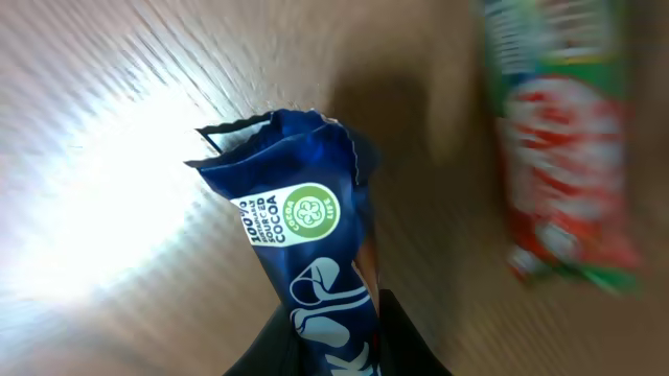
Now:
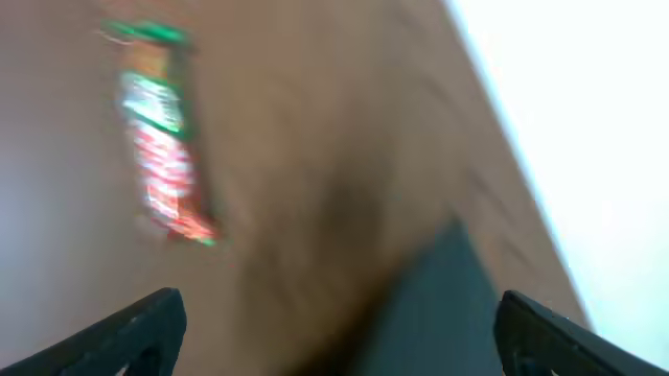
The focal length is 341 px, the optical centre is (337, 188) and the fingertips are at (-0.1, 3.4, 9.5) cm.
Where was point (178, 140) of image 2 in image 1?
[595, 94]
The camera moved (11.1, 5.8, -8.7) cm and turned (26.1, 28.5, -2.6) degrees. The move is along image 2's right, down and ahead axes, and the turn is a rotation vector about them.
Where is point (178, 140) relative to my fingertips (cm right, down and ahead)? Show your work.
Match in image 1: (595, 94)
Lens distortion: small
Corrected for the turn = (595, 94) rotated by (-26.1, -28.5, 2.6) degrees = (386, 264)
Shift in x = 386 - 178 = 208 px
Pixels from centre = 386 - 337 = 49 px
Depth = (focal length × move right - pixels from centre × move ahead) / shift = (341 × 11.1 - 49 × (-8.7)) / 208 = (3785.1 - (-426.3)) / 208 = 4211.4 / 208 = 20.2 cm
Right of the camera = (x - centre x) × depth / focal length = (178 - 337) × 20.2 / 341 = -9.4 cm
Down from the camera = (y - centre y) × depth / focal length = (140 - 188) × 20.2 / 341 = -2.8 cm
Offset = (right, down, depth) - fingertips = (-9.4, -2.8, 20.2) - (-0.1, 3.4, 9.5) = (-9.3, -6.2, 10.7) cm
Between the fingers? no
